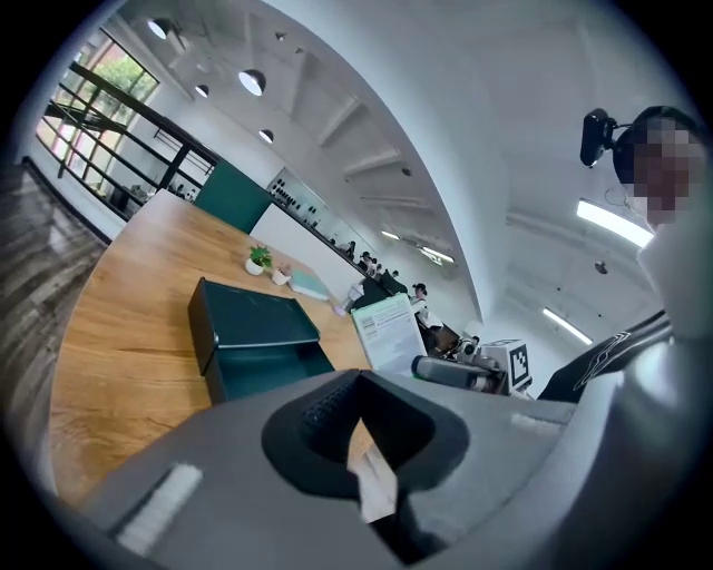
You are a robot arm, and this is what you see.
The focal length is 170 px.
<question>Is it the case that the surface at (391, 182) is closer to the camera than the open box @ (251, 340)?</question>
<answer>No</answer>
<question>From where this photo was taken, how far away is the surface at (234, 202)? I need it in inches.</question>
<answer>32.9 in</answer>
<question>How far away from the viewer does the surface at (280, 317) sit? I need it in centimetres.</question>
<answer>33.2 cm</answer>
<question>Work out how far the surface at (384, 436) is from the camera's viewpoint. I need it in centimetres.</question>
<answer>7.2 cm</answer>
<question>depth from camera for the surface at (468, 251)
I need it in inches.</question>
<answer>85.5 in</answer>
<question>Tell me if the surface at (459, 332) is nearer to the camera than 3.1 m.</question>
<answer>No</answer>
